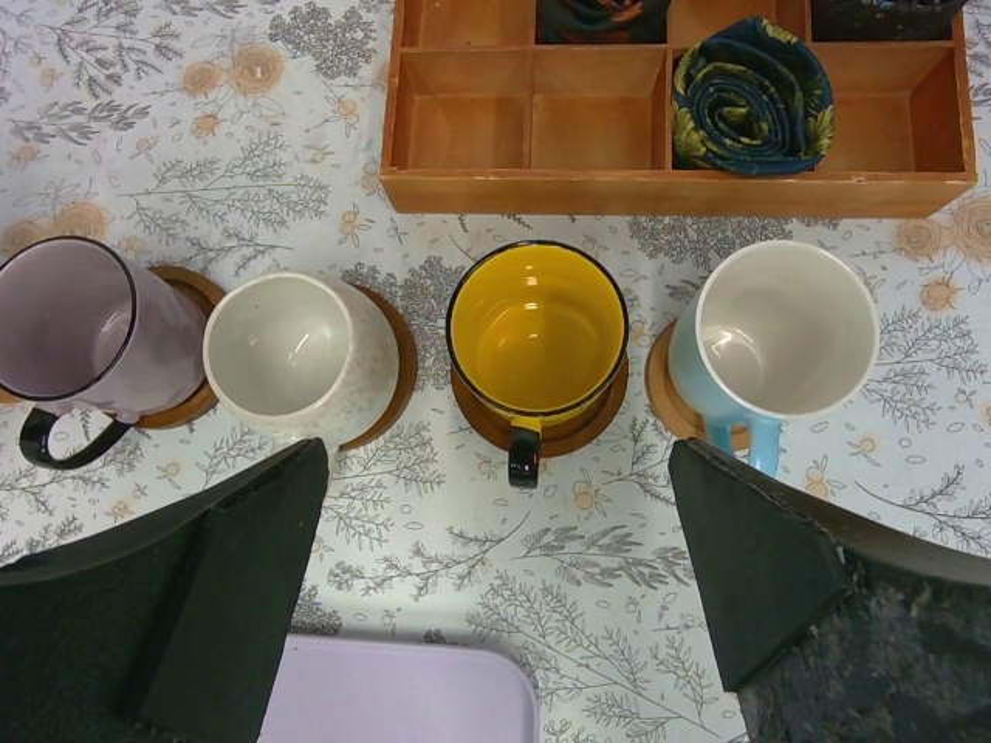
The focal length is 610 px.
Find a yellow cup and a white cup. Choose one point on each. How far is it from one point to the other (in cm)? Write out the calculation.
Yellow cup: pixel (538, 324), depth ≈ 37.9 cm
White cup: pixel (301, 352), depth ≈ 37.6 cm
Gap in the image plane ≈ 14.8 cm
Depth gap = 37.9 − 37.6 = 0.3 cm
Total distance = √(gap in the image plane² + depth gap²) = √(14.8² + 0.3²) = 14.8 cm
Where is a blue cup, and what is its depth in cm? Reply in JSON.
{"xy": [776, 339], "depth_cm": 34.6}
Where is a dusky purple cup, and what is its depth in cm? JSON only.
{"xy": [98, 336], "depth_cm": 38.2}
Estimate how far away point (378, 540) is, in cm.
37.3
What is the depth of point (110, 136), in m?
0.435
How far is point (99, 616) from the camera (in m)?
0.066
